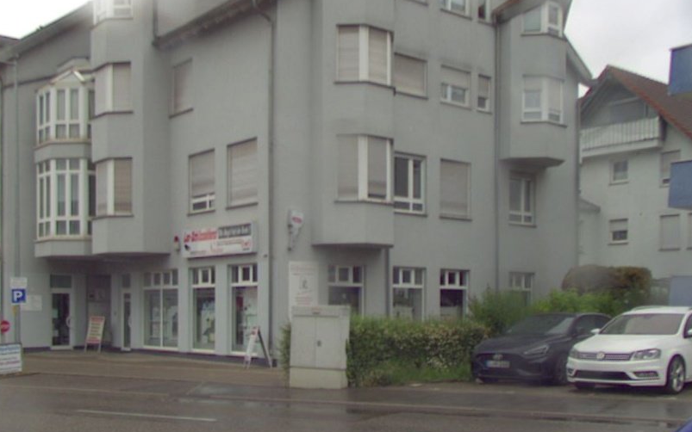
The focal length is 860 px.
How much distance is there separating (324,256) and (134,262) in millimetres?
7472

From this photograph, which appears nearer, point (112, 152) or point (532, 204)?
point (112, 152)

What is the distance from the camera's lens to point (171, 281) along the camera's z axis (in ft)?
84.9

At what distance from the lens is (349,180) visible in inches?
889

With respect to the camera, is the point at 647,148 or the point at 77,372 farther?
the point at 647,148

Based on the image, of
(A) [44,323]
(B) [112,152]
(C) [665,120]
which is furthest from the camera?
(C) [665,120]

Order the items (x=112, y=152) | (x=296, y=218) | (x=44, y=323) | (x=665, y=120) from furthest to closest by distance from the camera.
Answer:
(x=665, y=120)
(x=44, y=323)
(x=112, y=152)
(x=296, y=218)

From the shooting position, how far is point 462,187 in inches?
1072

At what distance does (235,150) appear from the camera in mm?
23631

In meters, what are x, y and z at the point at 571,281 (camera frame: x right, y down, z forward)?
(6.84, 2.00, 27.01)

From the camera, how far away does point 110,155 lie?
25.4 metres

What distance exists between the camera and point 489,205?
1101 inches

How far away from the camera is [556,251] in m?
30.2

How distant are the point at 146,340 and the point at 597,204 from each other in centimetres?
2402

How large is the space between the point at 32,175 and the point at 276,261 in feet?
36.5

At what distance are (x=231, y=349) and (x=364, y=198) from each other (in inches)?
215

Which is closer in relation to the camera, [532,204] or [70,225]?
[70,225]

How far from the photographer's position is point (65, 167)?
2711 centimetres

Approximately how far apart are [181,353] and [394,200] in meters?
7.60

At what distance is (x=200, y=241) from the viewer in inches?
957

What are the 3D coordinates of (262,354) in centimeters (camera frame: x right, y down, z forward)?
(-219, 350, 2212)

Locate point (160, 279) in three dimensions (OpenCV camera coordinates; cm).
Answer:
(-575, 189, 2629)

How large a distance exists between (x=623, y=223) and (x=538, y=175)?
520 inches
